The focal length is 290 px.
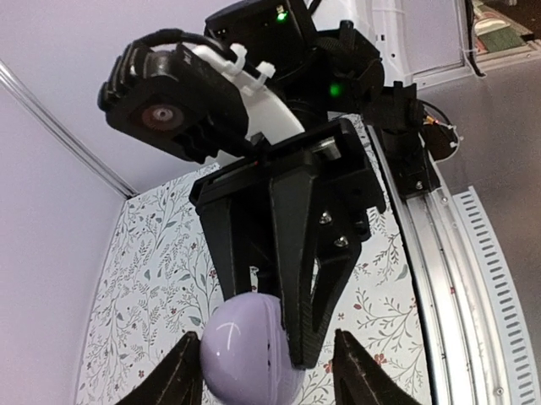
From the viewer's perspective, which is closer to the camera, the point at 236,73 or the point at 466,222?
the point at 236,73

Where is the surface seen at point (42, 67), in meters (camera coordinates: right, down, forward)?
(-0.563, -0.329, 0.516)

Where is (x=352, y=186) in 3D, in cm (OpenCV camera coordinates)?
(4.1, -0.6, 13.6)

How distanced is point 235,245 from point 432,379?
31.0cm

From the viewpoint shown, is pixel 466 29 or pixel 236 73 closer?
pixel 236 73

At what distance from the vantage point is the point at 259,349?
89 millimetres

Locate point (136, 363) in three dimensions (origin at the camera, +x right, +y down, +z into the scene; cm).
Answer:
(-25.0, 31.3, 44.8)

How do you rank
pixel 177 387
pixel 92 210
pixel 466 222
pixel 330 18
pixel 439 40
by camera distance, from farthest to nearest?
pixel 92 210, pixel 439 40, pixel 466 222, pixel 330 18, pixel 177 387

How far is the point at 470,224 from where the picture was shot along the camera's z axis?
335 millimetres

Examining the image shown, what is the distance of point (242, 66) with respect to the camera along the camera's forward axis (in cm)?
10.7

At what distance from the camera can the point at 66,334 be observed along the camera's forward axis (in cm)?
52.5

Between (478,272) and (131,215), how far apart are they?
800 mm

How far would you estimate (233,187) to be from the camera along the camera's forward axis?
0.137 m

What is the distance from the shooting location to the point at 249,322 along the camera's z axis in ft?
0.305

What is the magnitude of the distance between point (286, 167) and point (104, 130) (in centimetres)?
74.2

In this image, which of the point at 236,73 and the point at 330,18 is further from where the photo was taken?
the point at 330,18

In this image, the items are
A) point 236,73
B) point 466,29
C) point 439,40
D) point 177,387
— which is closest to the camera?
point 177,387

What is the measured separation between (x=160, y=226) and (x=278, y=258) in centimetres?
60.6

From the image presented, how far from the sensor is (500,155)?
1.185 ft

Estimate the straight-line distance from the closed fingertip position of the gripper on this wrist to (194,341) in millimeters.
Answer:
26

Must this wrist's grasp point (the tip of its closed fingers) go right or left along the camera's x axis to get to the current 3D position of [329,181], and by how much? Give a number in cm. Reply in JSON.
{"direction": "right", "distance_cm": 2.8}

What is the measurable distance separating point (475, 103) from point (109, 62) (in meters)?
0.777

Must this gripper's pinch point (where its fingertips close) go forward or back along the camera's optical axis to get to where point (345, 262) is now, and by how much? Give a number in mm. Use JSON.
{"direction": "forward", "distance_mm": 44}

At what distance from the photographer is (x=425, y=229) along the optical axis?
36.5 cm

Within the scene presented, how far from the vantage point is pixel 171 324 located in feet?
1.541

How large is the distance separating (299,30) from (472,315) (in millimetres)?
353

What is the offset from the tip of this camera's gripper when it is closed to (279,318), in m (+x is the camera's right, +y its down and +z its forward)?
(0.004, -0.008, 0.005)
